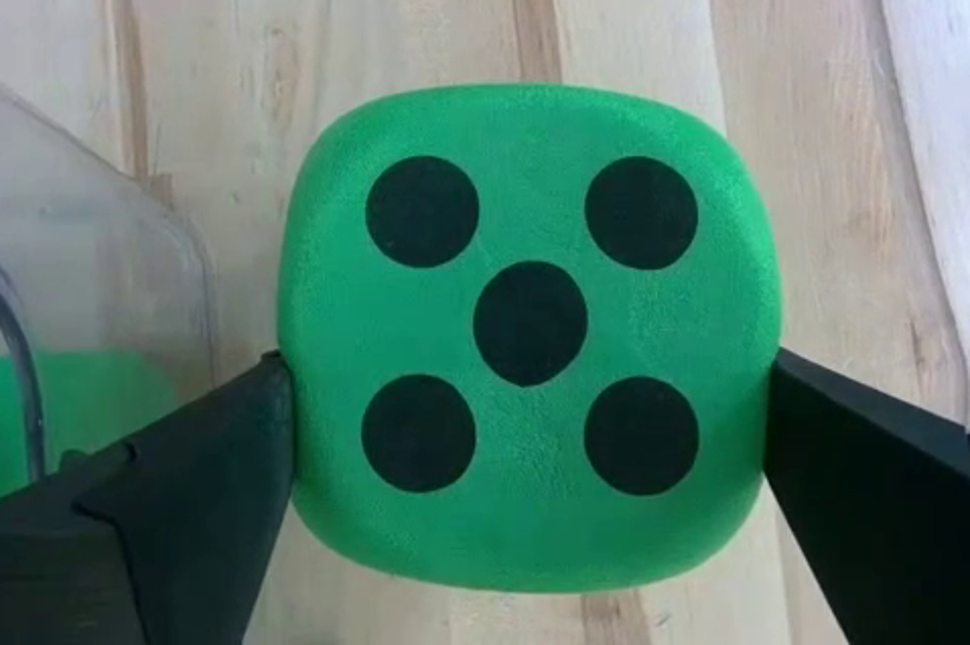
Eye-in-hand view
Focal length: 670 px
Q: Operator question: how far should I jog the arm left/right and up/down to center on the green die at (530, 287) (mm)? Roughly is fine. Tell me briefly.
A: Move the gripper 3 mm to the left and 20 mm up.
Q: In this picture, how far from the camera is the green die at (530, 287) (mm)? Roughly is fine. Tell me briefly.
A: Maybe 98 mm.
